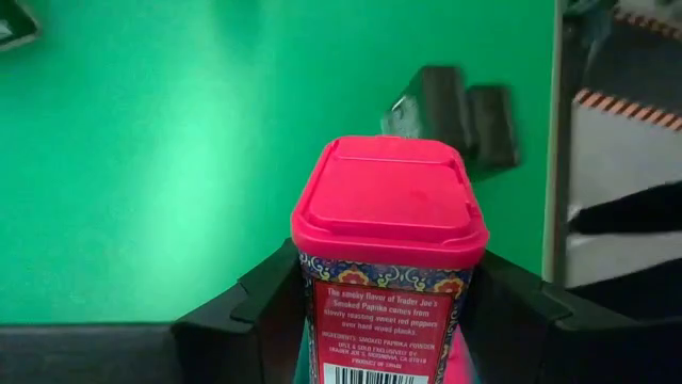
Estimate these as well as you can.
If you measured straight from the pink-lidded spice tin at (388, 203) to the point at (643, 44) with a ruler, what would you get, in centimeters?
207.1 cm
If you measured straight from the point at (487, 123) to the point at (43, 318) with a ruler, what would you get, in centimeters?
32.1 cm
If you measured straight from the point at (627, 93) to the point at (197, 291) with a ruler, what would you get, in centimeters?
186.2 cm
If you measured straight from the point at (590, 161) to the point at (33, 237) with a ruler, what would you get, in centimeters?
165.5 cm
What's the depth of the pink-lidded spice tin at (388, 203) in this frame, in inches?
3.4 in
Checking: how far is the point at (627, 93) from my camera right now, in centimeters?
146.3 cm
